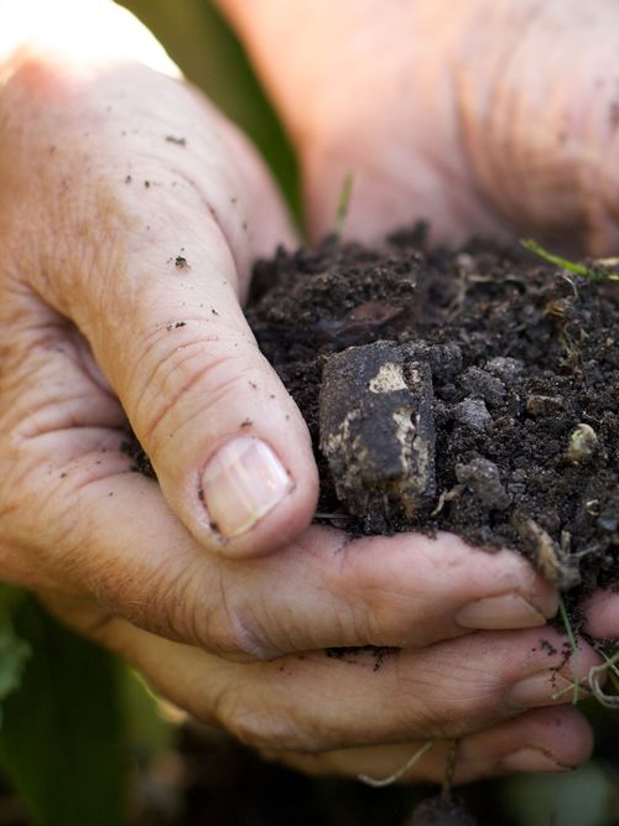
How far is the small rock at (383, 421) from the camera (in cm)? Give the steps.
Endpoints: (371, 343), (382, 522)
Real span ≈ 2.8 cm
Apparent span = √((382 − 371)² + (522 − 343)²) = 179 px
Focal length ≈ 2320 px
Distance from the camera = focal length × real span ÷ apparent span = 2320 × 2.8 ÷ 179 = 36.3 cm
